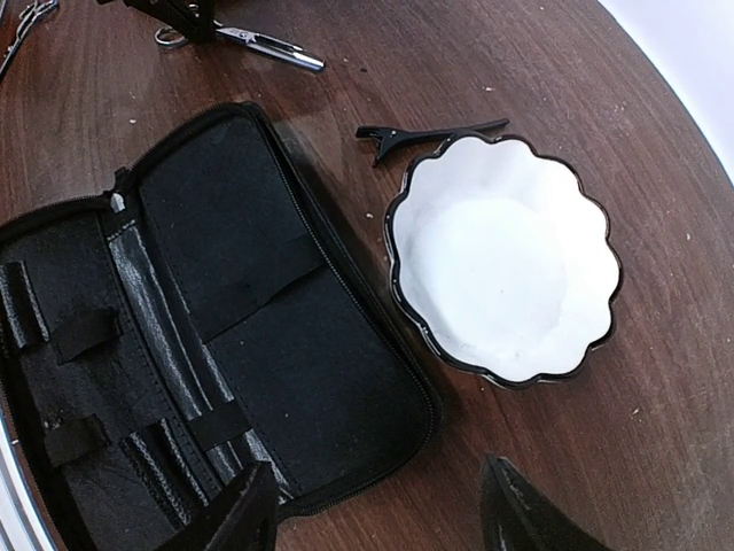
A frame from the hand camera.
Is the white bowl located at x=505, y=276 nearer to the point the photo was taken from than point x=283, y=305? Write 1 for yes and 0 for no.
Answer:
0
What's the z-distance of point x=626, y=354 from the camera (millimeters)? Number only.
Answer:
230
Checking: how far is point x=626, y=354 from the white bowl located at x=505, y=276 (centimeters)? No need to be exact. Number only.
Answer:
12
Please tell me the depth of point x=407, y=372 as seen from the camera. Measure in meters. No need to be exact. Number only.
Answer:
0.18
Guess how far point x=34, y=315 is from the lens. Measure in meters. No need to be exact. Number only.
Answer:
0.15
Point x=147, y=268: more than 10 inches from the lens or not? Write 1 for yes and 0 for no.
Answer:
0
